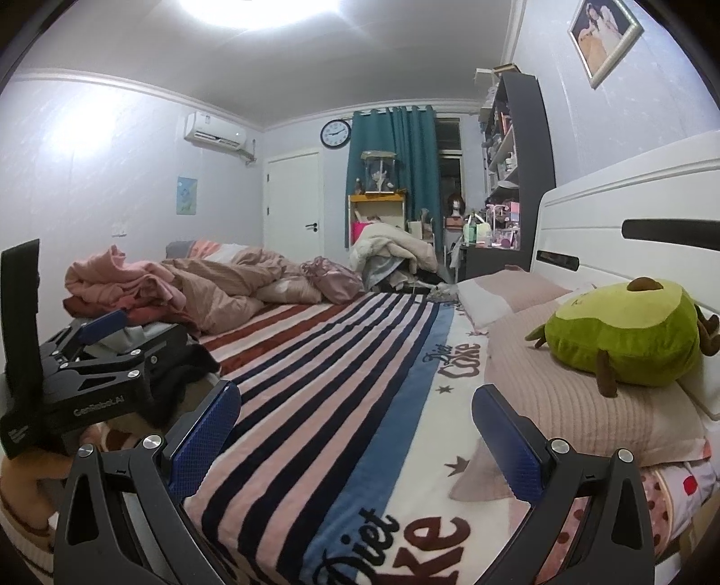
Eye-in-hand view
Please estimate how far the point at [133, 251] lies from the point at [473, 376]. I need it in cm. Format: JSON
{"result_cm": 276}

quick check: the point at [410, 200] or the point at [435, 265] closer to cam? Format: JSON
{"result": "point at [435, 265]"}

How far is the point at [360, 260] away from the point at [402, 259] (cm)? Format: JSON
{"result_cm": 32}

Pick the farther one: the point at [473, 376] or the point at [402, 259]. Format: JSON
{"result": "point at [402, 259]"}

